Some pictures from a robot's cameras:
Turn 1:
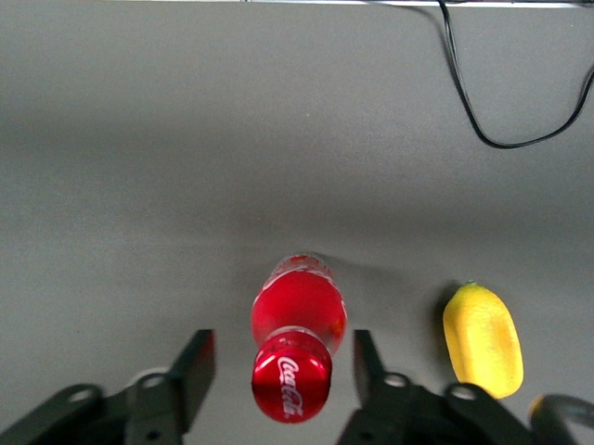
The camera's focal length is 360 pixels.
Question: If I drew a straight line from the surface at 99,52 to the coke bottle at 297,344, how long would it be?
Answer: 0.31 m

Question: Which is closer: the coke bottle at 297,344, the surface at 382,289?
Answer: the coke bottle at 297,344

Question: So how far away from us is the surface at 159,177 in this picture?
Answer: 0.30 m

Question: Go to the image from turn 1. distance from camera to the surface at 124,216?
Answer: 0.30 m

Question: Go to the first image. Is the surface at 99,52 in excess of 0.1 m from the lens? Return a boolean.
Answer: true

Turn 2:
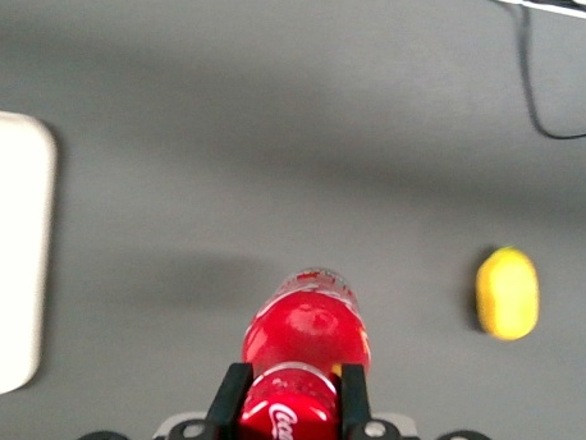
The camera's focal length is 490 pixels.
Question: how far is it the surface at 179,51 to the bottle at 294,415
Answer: 0.42 m

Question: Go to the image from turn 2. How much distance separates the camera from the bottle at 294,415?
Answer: 0.12 m

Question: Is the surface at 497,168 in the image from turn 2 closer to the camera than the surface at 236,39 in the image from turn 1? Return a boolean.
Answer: false

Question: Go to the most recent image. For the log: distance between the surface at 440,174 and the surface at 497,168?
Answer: 0.06 m

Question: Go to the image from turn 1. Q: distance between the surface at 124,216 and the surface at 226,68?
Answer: 0.15 m

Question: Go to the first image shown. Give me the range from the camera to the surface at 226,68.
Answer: 0.30 m

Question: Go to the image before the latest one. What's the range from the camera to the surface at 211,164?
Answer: 0.30 m

